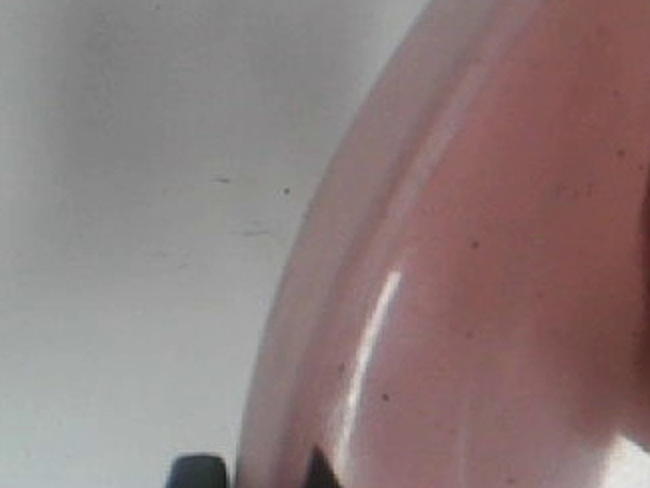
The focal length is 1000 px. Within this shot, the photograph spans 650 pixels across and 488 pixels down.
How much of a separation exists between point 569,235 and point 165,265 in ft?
0.33

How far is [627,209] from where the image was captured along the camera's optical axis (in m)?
0.13

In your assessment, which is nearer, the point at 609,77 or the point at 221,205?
the point at 609,77

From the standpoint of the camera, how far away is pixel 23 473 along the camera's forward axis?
0.20 m

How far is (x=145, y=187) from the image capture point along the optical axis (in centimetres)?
20.3

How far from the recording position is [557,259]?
0.431 ft

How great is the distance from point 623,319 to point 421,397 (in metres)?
0.03

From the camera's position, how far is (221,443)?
0.23 meters

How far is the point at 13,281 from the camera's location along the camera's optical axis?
19.4 cm

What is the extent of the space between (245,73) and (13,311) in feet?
0.22

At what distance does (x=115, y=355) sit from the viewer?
208 mm

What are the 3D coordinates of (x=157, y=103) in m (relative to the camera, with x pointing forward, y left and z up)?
(0.201, 0.034, 0.029)

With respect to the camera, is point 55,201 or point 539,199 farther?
point 55,201

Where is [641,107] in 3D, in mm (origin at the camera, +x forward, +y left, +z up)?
(130, -39, 17)

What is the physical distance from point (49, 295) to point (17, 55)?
0.05 metres

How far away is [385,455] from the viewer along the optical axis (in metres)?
0.13

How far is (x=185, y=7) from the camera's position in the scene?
0.20 meters

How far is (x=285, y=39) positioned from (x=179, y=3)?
0.03 m

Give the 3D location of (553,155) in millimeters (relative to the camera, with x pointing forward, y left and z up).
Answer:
(127, -28, 11)
